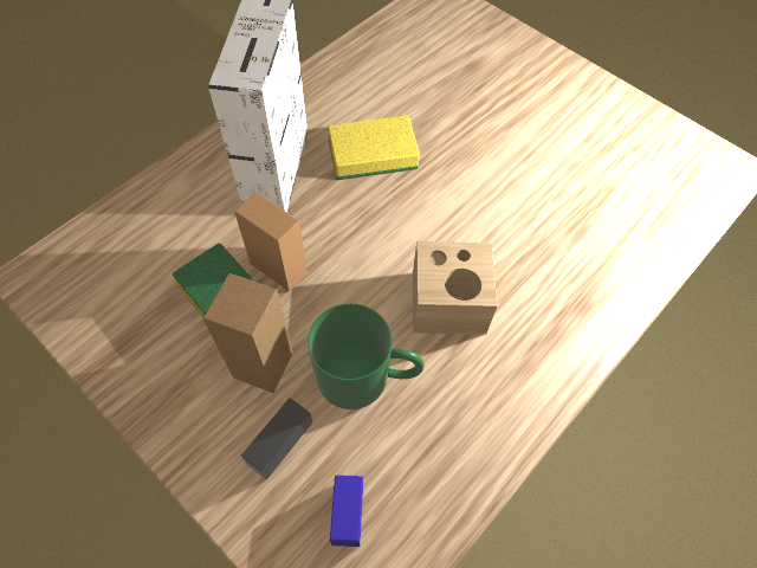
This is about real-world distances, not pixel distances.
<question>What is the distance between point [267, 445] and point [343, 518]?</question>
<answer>10 centimeters</answer>
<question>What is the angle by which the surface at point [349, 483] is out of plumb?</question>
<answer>89 degrees</answer>
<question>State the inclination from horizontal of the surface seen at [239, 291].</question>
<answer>0 degrees</answer>
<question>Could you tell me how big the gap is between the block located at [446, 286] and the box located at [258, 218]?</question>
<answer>13 centimeters</answer>
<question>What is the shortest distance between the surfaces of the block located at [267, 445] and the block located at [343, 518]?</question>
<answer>6 centimeters</answer>
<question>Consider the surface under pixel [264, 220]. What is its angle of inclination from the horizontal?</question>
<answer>0 degrees</answer>
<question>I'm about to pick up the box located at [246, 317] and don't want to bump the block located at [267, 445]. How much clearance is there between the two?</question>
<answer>3 centimeters</answer>
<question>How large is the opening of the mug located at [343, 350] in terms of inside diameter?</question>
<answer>8 centimeters</answer>
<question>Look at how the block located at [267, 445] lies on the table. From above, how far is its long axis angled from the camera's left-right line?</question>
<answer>54 degrees</answer>
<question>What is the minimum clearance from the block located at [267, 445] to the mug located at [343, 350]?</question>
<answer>3 centimeters</answer>
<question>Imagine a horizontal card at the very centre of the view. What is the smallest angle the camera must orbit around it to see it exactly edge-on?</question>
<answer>60 degrees</answer>
